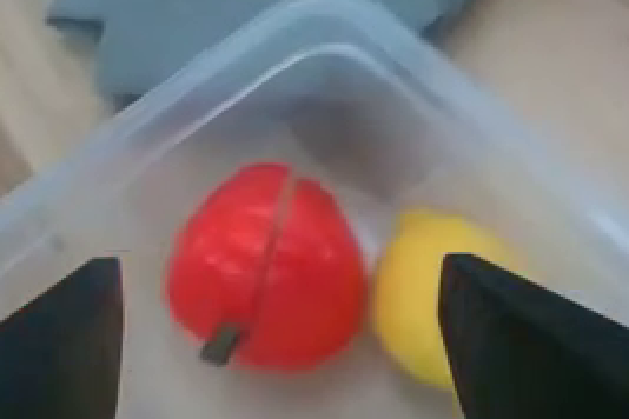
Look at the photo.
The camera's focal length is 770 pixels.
1. The yellow lemon located at <434, 234> would fall on which page of a book spread, right or left, if the image is printed as-is?
right
2. Pushing the yellow lemon located at <434, 234> leftward: does that bring it nearer the image centre?
yes
